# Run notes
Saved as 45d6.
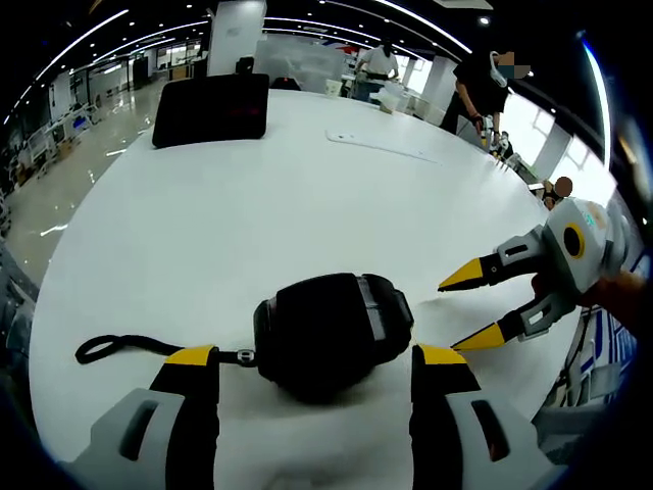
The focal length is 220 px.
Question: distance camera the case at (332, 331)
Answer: around 3.3 inches

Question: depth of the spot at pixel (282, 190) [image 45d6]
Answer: around 10.7 inches

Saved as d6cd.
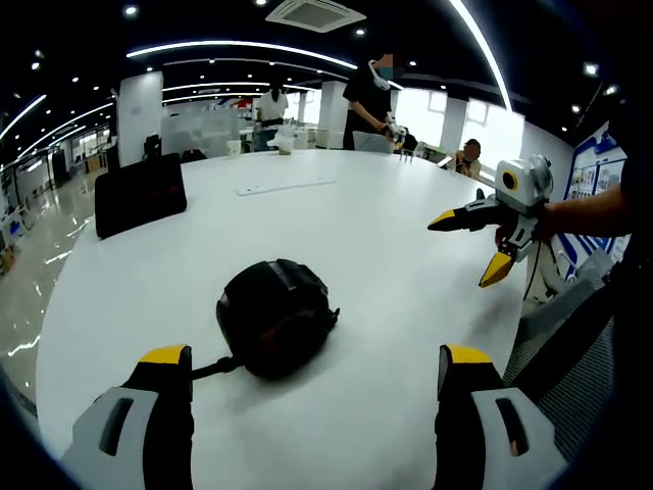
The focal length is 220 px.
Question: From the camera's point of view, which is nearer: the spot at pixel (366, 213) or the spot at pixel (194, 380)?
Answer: the spot at pixel (194, 380)

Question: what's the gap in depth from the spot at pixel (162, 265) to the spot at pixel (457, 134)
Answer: around 150.5 inches

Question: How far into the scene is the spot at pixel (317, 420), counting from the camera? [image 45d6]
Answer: around 4.8 inches

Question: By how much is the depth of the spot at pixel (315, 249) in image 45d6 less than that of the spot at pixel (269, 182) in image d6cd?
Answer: 14.9 inches

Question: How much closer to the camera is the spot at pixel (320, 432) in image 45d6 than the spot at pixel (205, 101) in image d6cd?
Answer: 185.8 inches

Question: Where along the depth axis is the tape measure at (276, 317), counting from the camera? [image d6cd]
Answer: around 5.1 inches

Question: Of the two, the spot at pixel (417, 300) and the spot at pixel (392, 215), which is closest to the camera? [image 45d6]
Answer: the spot at pixel (417, 300)

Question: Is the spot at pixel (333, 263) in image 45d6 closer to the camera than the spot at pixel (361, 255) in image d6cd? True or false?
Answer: true

